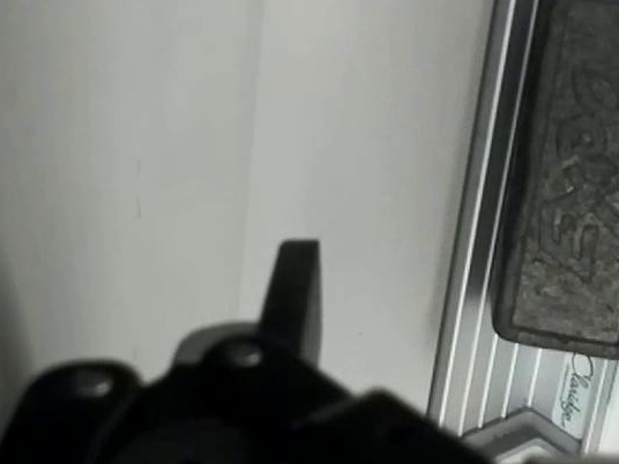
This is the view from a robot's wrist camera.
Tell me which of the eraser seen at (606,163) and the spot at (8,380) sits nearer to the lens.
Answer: The eraser seen at (606,163).
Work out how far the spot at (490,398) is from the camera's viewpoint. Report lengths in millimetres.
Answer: About 340 mm.
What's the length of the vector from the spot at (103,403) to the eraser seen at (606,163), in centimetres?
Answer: About 21.3 cm.
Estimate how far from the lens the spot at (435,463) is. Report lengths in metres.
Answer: About 0.088 m.
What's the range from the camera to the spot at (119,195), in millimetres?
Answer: About 831 mm.
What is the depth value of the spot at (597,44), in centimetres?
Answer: About 26.4 cm.
